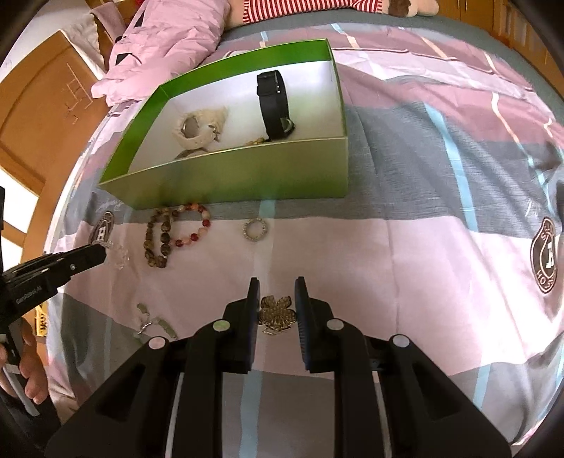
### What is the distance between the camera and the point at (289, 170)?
15.5 cm

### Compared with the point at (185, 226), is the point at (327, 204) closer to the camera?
yep

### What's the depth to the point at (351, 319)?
14.3 cm

